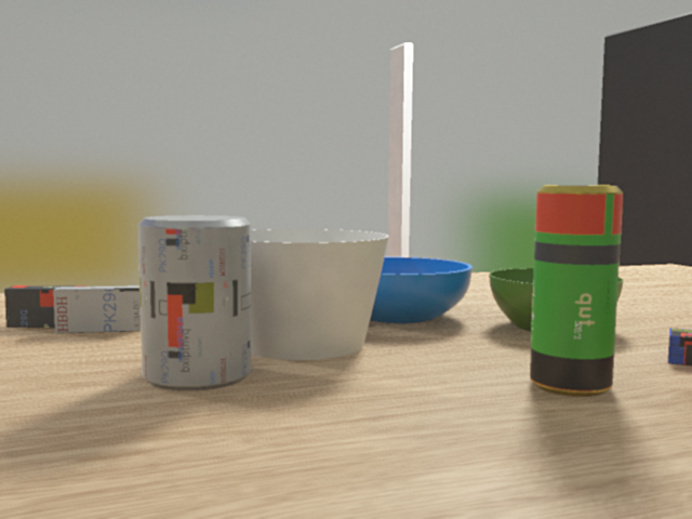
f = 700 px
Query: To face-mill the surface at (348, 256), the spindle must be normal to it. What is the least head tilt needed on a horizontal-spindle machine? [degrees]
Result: ~11 degrees
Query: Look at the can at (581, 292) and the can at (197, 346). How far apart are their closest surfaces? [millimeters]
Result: ~190 millimetres
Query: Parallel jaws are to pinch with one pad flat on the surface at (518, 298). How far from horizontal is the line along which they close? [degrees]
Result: ~17 degrees
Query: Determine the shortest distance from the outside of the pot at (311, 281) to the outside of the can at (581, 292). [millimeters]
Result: ~122 millimetres
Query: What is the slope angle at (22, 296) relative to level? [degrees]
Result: ~90 degrees
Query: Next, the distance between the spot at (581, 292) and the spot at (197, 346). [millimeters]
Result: ~243 millimetres
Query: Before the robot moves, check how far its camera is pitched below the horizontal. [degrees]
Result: ~6 degrees
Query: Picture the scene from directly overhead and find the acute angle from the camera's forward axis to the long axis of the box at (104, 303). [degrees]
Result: ~80 degrees
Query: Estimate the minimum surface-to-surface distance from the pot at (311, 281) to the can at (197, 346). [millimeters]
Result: ~11 millimetres
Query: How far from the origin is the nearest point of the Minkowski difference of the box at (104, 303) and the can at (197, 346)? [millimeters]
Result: ~127 millimetres
